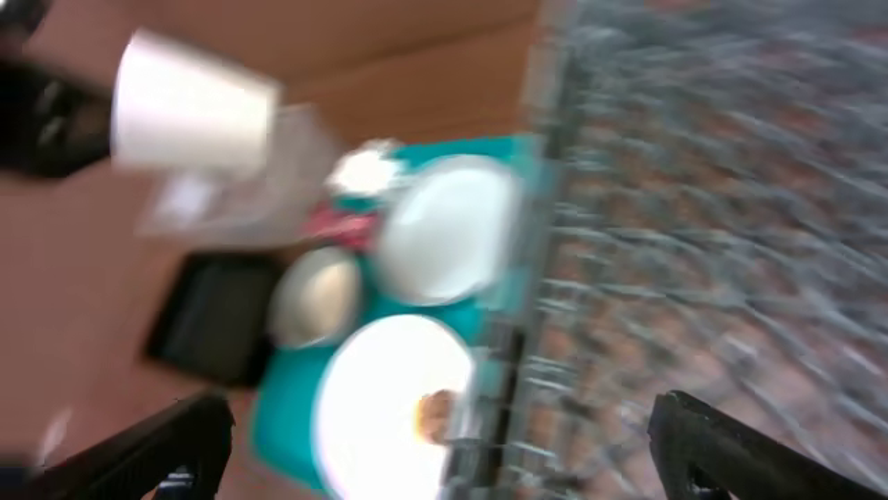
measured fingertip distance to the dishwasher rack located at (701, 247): 13 inches.
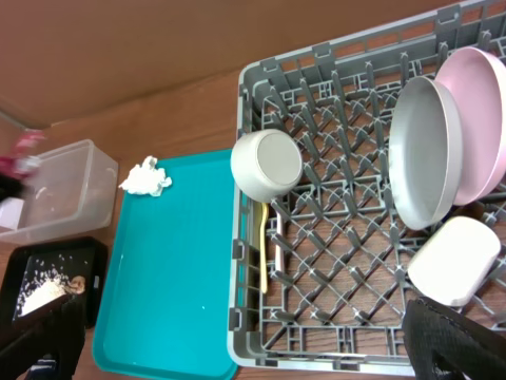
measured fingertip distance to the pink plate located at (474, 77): 17 inches.
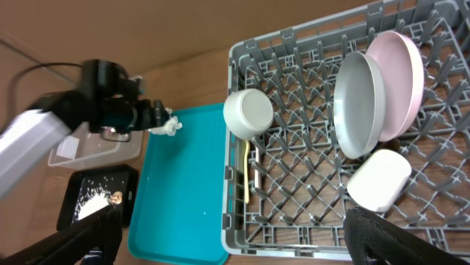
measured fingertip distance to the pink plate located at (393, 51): 17 inches.
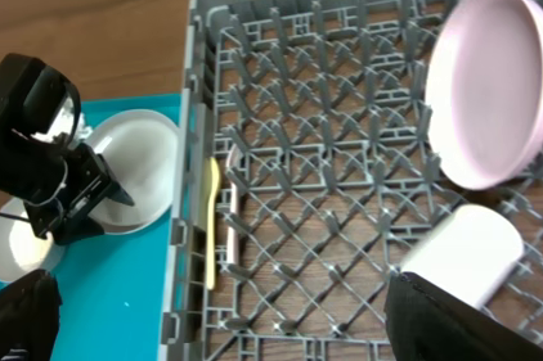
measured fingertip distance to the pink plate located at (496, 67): 15 inches.
